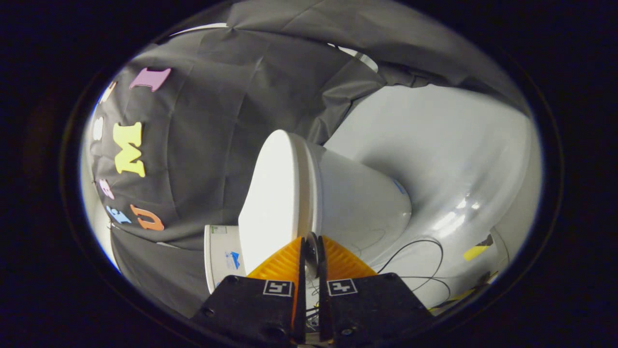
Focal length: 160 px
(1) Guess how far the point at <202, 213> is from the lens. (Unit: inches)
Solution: 38.0 in.
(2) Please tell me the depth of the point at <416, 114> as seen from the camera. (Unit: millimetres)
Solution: That's 425 mm.
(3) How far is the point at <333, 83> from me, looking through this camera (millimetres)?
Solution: Around 703 mm.
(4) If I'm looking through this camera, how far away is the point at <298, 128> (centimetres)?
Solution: That's 90.1 cm.
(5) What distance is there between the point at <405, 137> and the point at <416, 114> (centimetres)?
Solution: My estimate is 12.0 cm.
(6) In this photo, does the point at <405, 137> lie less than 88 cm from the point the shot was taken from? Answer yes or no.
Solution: yes
